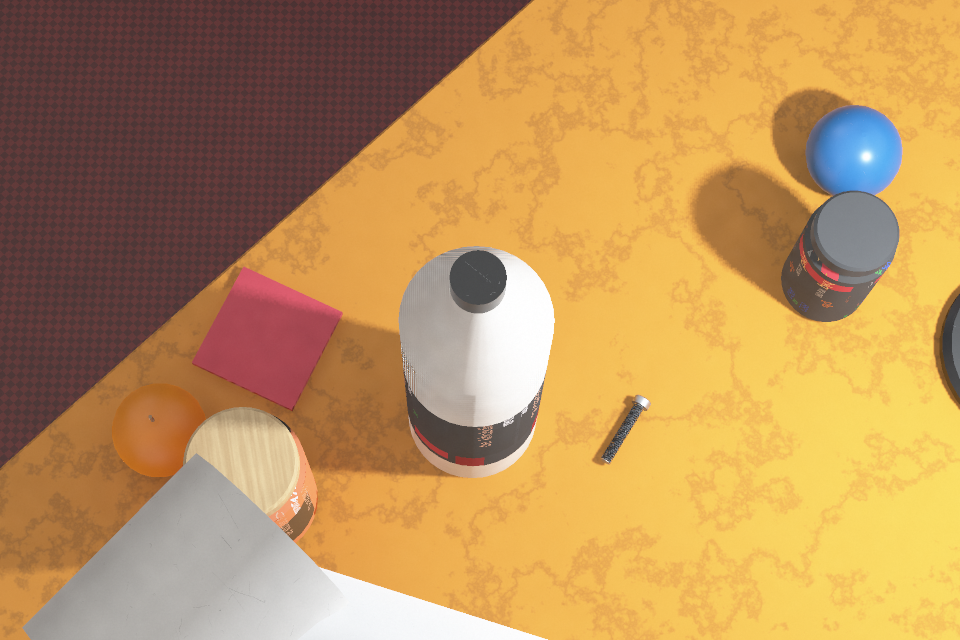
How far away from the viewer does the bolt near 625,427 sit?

4.0ft

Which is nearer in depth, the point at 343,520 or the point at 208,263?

the point at 343,520

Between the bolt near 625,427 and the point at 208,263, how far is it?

3.7ft

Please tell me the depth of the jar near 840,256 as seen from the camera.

3.8ft

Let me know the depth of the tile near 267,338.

4.1ft

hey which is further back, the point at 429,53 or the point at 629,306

the point at 429,53

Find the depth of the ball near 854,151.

4.0ft

